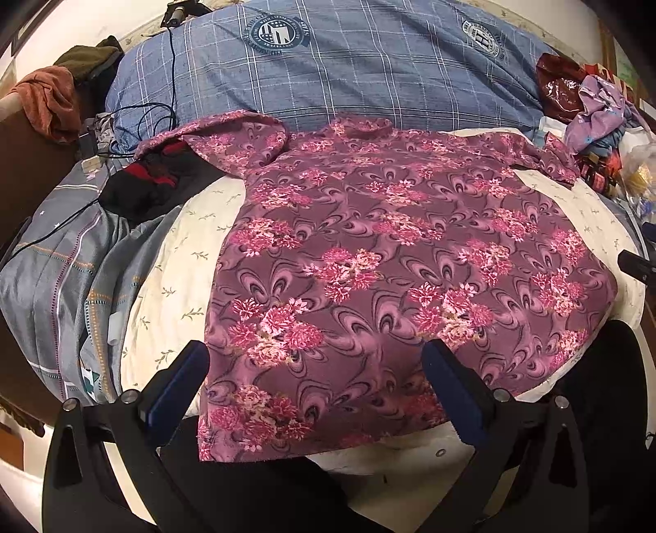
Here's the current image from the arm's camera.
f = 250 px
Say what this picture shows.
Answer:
It shows a pair of grippers in front of a floral purple garment laid out among other clothes and fabrics.
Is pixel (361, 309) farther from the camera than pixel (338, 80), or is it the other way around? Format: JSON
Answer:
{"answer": "pixel (338, 80)"}
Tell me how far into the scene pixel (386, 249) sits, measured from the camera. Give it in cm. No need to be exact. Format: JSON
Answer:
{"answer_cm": 20}
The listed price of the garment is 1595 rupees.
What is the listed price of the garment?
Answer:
1595 rupees
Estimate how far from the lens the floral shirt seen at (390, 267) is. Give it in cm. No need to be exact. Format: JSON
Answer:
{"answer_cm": 19}
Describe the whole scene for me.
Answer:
A purple garment with pink flowers is spread over cream fabric with a small print, in the middle of a pile of clothes and cloth. Blue plaid fabric with round printed emblems lies behind it, with denim and a black and red item to the left and bags and other clutter to the right. Dark gripper jaws reach in from the bottom corners.
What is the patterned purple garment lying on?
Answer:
It is lying on cream fabric with a small printed pattern.
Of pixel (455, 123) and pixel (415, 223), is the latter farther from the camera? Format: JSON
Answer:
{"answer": false}
